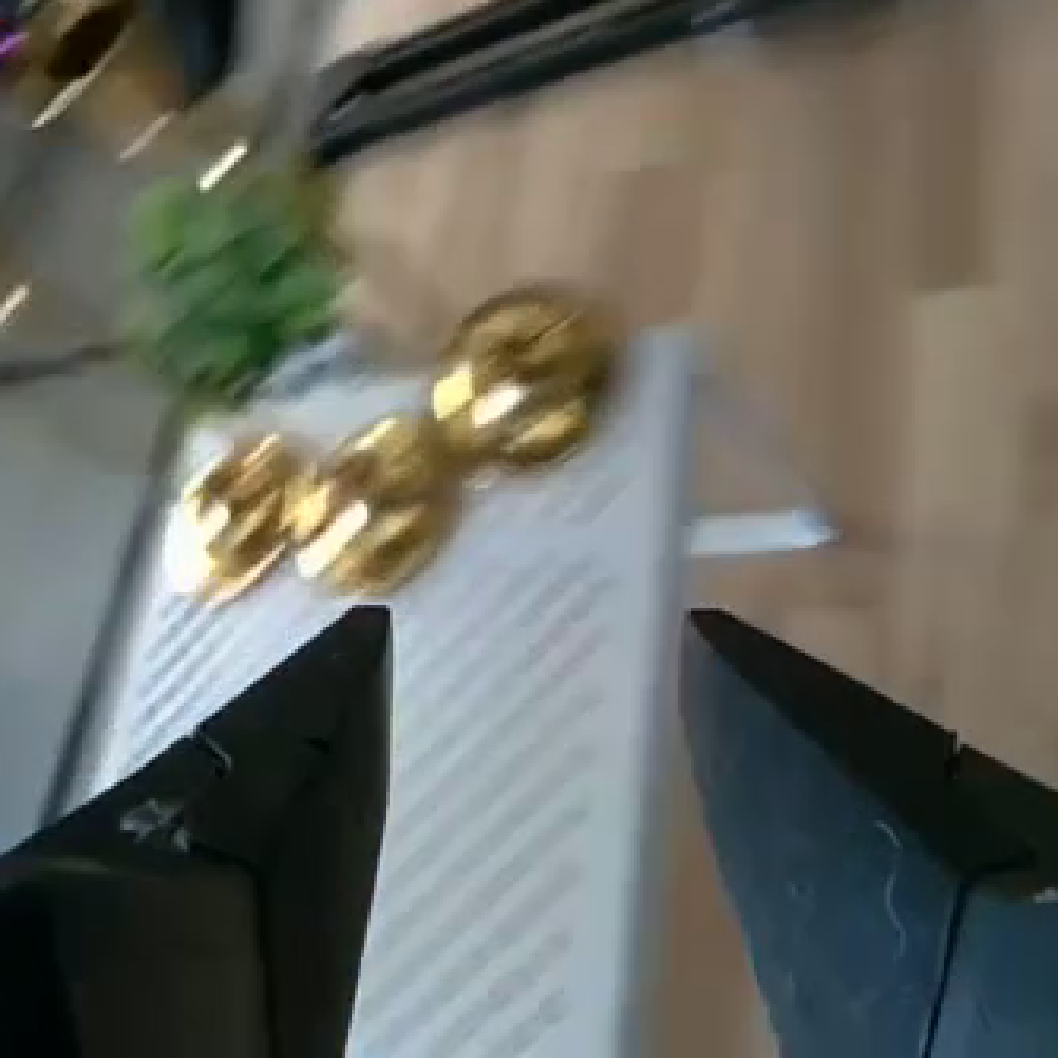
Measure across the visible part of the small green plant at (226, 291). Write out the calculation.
True size ≈ 10.4 cm
Edge pixels: (140, 291), (334, 291)
Size in pixels = 334 - 140 = 194 px
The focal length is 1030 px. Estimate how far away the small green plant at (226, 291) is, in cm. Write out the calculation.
Depth = focal length * true size / size in pixels = 1030 * 10.4 / 194 = 55.2 cm
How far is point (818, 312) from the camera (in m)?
0.472
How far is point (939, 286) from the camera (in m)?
0.442
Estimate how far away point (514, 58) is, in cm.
66.1
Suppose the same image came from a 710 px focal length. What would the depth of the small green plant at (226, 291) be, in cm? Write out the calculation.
Depth = focal length * true size / size in pixels = 710 * 10.4 / 194 = 38.1 cm
